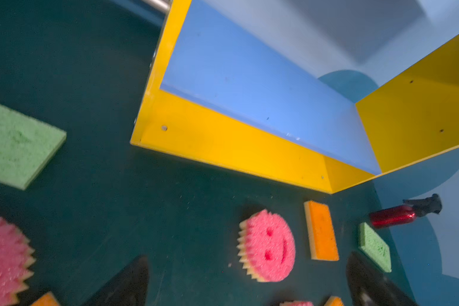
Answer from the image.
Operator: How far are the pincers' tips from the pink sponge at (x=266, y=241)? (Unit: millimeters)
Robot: 250
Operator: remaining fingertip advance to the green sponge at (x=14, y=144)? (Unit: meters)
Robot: 0.137
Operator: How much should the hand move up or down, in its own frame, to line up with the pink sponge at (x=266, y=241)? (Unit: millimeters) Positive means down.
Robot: 186
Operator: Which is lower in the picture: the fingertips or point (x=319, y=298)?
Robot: point (x=319, y=298)
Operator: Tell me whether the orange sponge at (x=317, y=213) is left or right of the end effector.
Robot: right
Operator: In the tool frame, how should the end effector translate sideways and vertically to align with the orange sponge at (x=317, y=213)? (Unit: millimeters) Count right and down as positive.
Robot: (166, 242)
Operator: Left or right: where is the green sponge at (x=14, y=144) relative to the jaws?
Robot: left
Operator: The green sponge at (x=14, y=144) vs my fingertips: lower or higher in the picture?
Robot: higher
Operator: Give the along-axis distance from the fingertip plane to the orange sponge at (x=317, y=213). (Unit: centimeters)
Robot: 28.1
